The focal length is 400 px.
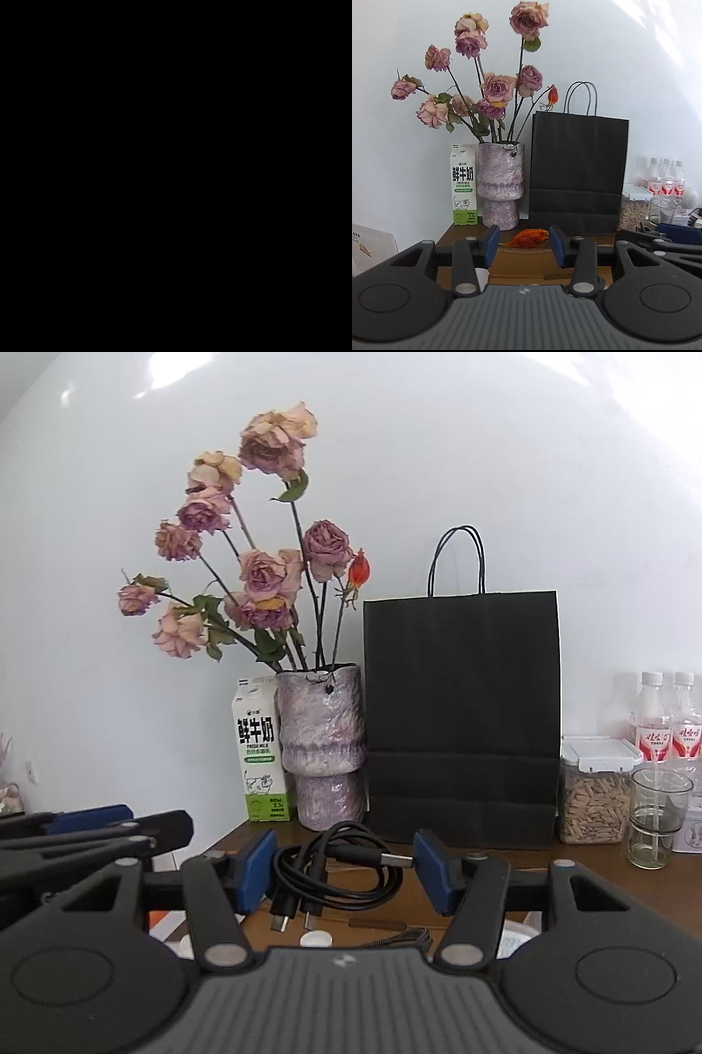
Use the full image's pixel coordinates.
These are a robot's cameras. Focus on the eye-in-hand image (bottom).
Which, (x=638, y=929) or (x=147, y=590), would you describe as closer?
(x=638, y=929)

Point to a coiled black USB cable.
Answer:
(335, 885)

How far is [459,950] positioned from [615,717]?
59.7cm

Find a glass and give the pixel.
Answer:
(659, 820)

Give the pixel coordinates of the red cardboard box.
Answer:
(160, 919)

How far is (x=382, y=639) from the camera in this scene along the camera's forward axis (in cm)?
52.3

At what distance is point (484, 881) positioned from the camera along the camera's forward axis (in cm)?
7.8

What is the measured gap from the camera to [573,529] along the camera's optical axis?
491 mm

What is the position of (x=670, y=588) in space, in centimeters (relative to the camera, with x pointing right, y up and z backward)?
(48.1, 18.9, -44.7)

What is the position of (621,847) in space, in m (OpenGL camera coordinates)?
(0.367, -0.184, -0.426)

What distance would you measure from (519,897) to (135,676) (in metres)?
0.935

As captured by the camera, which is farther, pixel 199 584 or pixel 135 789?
pixel 135 789

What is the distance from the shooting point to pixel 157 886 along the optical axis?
0.079 metres

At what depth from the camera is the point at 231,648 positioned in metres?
0.730

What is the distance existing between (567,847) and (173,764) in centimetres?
79.2

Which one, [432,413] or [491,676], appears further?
[432,413]

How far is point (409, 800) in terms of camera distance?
52.9cm

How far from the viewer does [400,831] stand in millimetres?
536

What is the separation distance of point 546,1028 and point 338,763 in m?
0.531

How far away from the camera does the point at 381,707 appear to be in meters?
0.531
